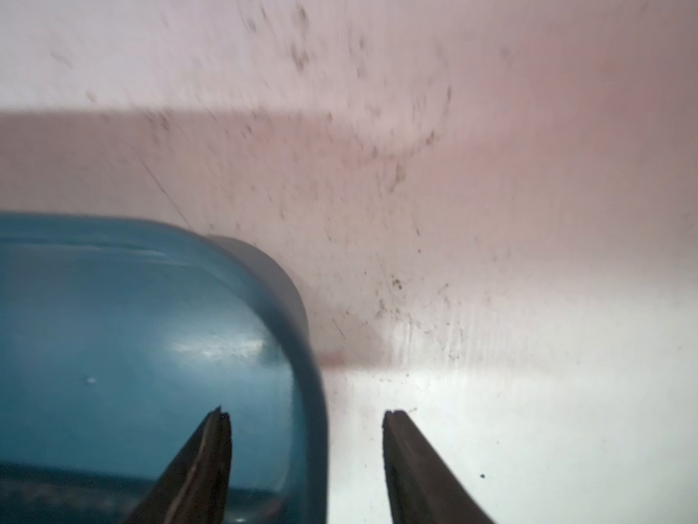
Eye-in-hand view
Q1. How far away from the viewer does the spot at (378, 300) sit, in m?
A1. 0.134 m

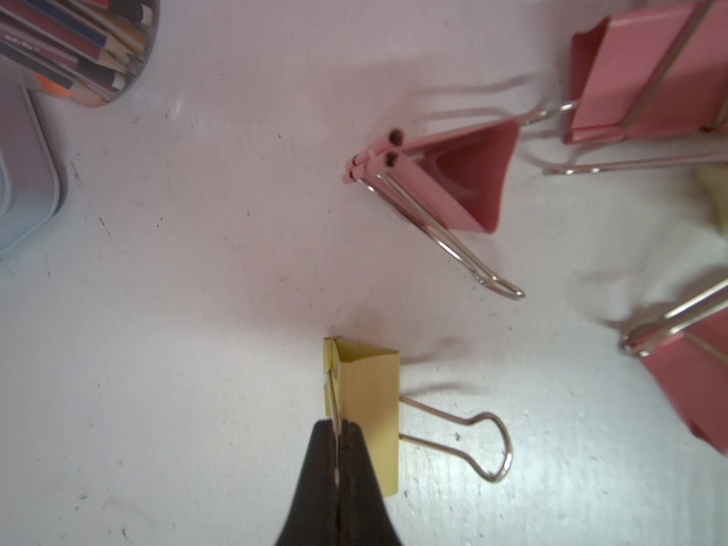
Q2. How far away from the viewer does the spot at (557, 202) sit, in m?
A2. 0.113 m

